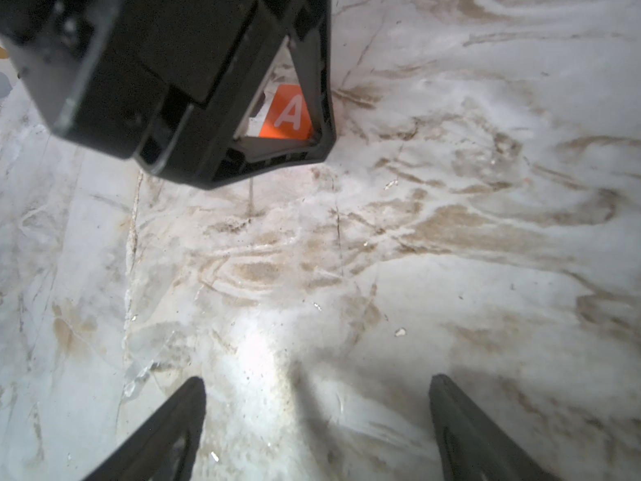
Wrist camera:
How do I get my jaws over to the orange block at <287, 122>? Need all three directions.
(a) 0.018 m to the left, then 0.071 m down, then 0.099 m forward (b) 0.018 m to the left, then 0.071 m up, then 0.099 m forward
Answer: (b)
